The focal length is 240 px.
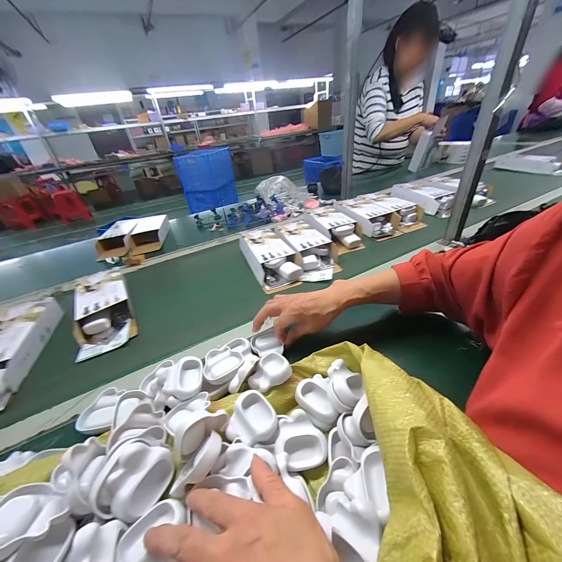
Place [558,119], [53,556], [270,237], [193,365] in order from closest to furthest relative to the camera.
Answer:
[53,556]
[193,365]
[270,237]
[558,119]

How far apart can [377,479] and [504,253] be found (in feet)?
0.897

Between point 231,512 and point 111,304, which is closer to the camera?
point 231,512

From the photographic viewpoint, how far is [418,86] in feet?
4.101

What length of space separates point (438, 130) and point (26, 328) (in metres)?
1.595

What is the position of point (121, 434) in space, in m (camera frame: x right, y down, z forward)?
(-0.191, 0.184, 0.291)

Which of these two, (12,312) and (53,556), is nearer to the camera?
(53,556)

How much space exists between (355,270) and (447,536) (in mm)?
499

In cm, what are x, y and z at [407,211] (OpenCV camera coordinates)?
(40.4, -22.2, 77.5)

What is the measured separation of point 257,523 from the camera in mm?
176

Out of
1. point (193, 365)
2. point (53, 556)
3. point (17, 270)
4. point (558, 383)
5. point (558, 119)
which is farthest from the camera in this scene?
point (558, 119)

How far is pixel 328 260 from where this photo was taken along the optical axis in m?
0.647

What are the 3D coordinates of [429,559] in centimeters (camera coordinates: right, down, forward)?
(8.7, 16.4, 14.3)

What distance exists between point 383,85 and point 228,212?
100.5cm

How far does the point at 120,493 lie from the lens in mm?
235

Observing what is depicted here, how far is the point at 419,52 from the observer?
117.9 centimetres

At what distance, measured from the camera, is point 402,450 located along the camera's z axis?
0.185 meters

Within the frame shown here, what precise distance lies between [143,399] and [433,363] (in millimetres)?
457

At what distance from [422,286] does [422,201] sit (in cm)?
63.2

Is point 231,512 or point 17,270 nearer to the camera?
point 231,512

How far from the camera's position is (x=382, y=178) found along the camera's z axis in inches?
58.42

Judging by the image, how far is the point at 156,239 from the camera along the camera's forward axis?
84.5 cm

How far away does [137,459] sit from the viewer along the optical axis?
0.254 meters
